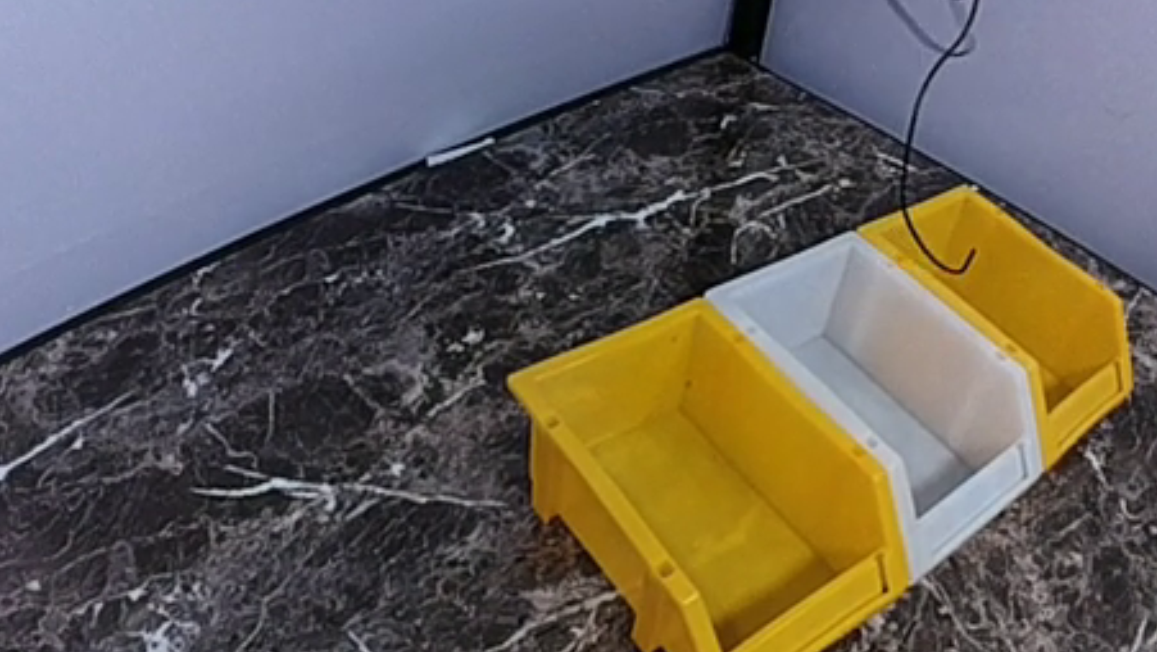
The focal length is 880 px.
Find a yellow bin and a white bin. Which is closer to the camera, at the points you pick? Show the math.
Yellow bin: pixel (732, 512), depth ≈ 45.4 cm
White bin: pixel (909, 378), depth ≈ 51.4 cm
Comparison: 45.4 < 51.4
Answer: yellow bin
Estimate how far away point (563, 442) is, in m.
0.383
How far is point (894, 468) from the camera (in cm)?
39.1
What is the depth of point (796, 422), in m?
0.419
